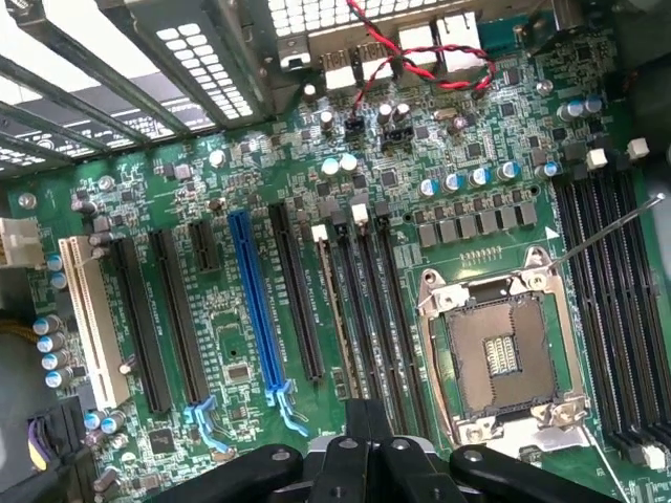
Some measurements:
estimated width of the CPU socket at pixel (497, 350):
7.8 cm
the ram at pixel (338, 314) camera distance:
21.1 cm
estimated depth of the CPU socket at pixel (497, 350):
21.5 cm
